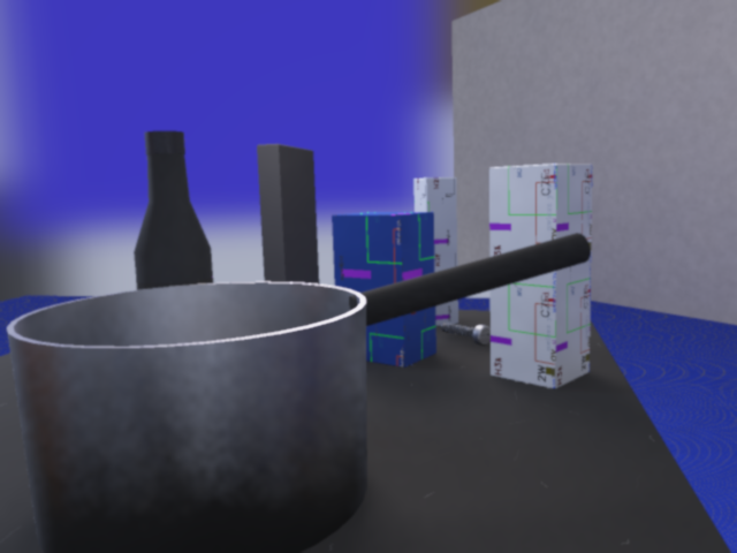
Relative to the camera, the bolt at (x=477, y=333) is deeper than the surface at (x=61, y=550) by 0.41m.
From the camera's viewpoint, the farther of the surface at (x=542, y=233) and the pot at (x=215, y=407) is the surface at (x=542, y=233).
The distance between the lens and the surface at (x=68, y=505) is 0.30m.
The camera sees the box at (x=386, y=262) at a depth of 0.64m.
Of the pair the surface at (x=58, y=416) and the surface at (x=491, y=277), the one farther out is the surface at (x=491, y=277).
